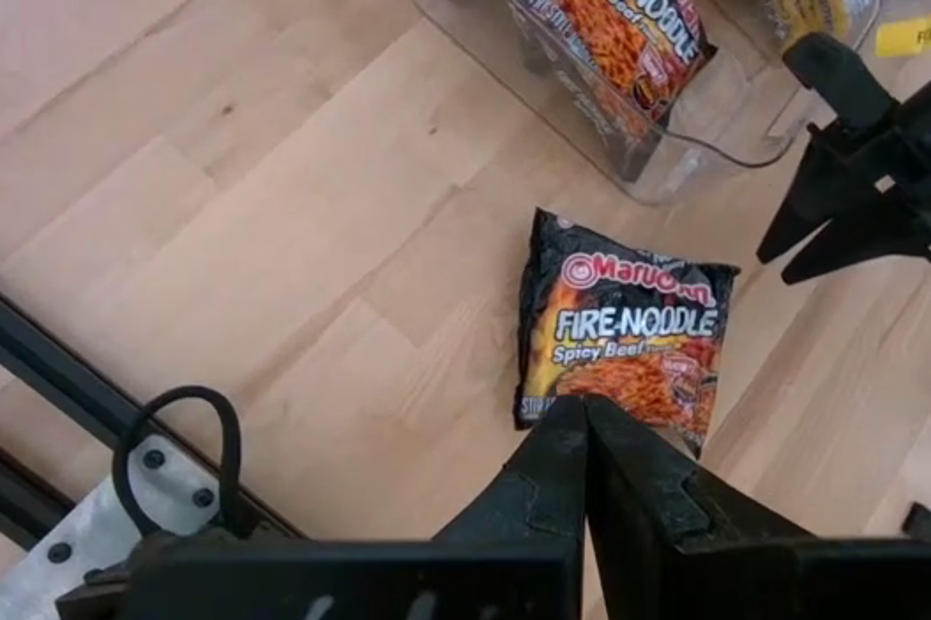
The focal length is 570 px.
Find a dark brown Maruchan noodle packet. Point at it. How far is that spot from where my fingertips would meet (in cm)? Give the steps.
Where the fingertips would meet: at (585, 422), depth ≈ 11.0 cm
Dark brown Maruchan noodle packet: at (624, 308), depth ≈ 34.5 cm
Forward = object depth - fingertip depth = 34.5 - 11.0 = 23.5 cm
Right of the fingertips ≈ 4.5 cm
Down from the fingertips ≈ -2.8 cm
Total distance = sqrt(forward^2 + right^2 + down^2) = sqrt(23.5^2 + 4.5^2 + (-2.8)^2) = 24.1 cm
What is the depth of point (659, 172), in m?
0.373
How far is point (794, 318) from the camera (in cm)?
41.4
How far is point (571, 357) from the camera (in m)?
0.335
